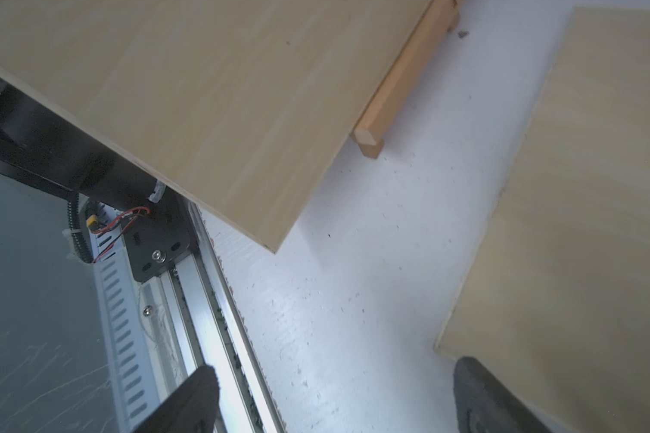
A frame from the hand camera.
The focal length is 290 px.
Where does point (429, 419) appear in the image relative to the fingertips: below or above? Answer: below
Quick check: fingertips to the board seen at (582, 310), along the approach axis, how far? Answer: 8.9 cm
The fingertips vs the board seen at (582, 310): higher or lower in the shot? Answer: lower
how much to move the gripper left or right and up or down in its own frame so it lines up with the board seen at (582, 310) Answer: 18.2 cm to the right; 5.7 cm down
